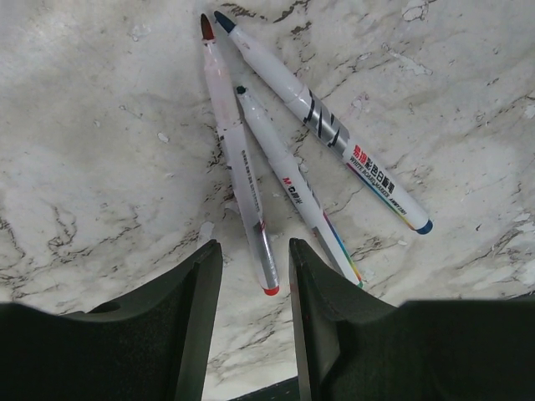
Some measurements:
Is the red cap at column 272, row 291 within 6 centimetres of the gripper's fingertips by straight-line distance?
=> yes
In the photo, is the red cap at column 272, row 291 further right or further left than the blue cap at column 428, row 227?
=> left
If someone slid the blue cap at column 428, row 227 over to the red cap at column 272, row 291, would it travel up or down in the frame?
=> down
